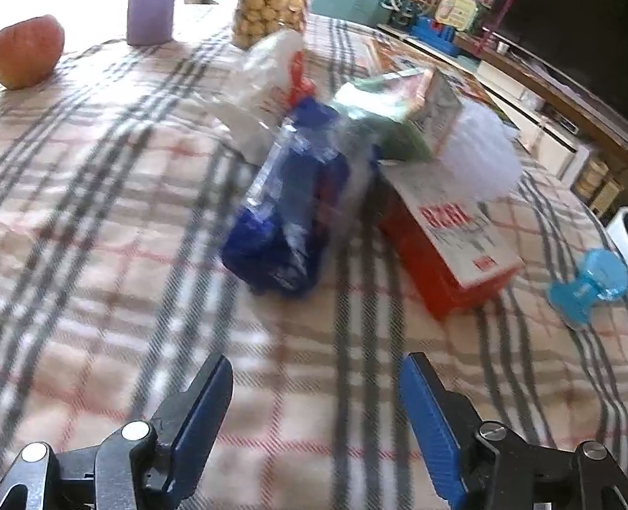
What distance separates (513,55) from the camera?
129.5 centimetres

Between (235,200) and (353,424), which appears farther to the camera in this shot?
(235,200)

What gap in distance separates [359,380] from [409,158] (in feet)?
0.39

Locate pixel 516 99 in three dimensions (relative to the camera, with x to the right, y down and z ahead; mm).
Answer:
(828, -644, 1256)

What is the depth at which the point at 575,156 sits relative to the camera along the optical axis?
111.1 cm

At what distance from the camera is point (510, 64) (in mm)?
1211

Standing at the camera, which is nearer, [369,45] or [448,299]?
[448,299]

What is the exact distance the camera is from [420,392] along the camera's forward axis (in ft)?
0.31

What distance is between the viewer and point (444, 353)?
0.16m

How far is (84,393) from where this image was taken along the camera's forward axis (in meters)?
0.12

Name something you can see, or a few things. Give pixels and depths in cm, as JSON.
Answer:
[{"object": "red carton", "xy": [451, 245], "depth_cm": 17.0}]

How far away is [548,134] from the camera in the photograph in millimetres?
1167

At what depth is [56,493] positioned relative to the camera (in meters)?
0.05

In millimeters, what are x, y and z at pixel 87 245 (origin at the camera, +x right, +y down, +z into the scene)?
(-113, -6, 160)

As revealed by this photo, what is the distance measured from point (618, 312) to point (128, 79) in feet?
1.52

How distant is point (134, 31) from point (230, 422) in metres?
0.44

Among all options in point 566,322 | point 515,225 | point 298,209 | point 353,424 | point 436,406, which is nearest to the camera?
point 436,406

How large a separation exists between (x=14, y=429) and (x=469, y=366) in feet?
0.66
